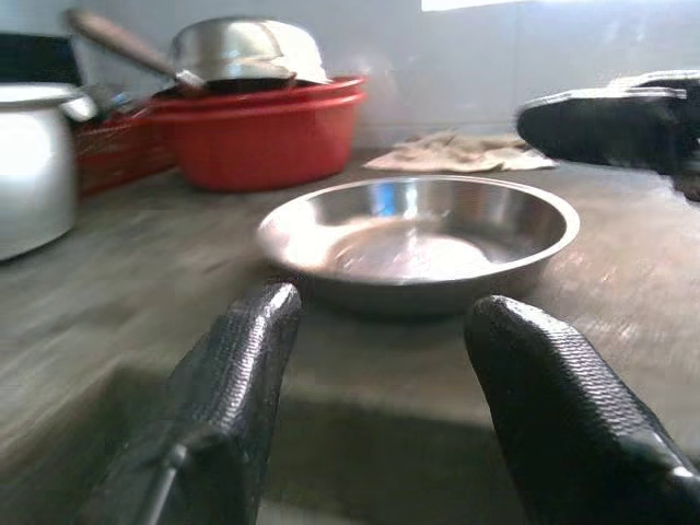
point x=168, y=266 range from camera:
0.311 m
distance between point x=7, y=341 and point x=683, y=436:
0.301 m
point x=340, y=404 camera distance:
0.173 m
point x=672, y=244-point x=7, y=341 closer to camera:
point x=7, y=341
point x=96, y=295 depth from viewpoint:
0.274 m
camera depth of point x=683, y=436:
0.143 m
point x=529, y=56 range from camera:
0.607 m
